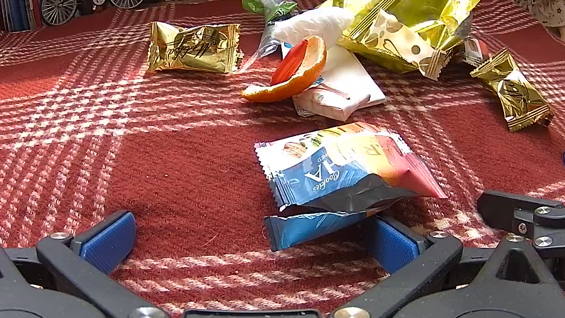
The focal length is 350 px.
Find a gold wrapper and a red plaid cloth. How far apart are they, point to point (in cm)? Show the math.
Gold wrapper: at (202, 47), depth ≈ 25.3 cm
Red plaid cloth: at (23, 136), depth ≈ 20.5 cm
Gap in the image plane ≈ 13.8 cm
Depth gap = 25.3 - 20.5 = 4.8 cm
Total distance = √(gap in the image plane² + depth gap²) = √(13.8² + 4.8²) = 14.6 cm
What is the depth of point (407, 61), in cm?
21.3
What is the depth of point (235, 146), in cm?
19.3
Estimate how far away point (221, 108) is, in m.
0.224
